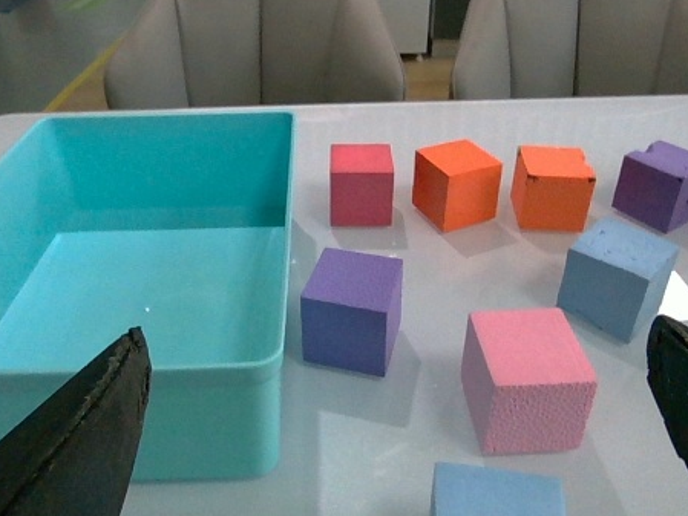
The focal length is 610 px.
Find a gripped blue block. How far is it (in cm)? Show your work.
Pixel: (618, 265)
Endpoints: (594, 323), (635, 228)
Size in the image = √((635 − 594)² + (323 − 228)²) = 103 px
Physical size ≈ 7.8 cm
Distance from the camera = focal length × physical size / size in the image = 610 × 7.8 / 103 = 46.2 cm
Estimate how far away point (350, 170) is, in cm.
55.1
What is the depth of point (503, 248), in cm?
54.9
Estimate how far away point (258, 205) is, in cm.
60.3
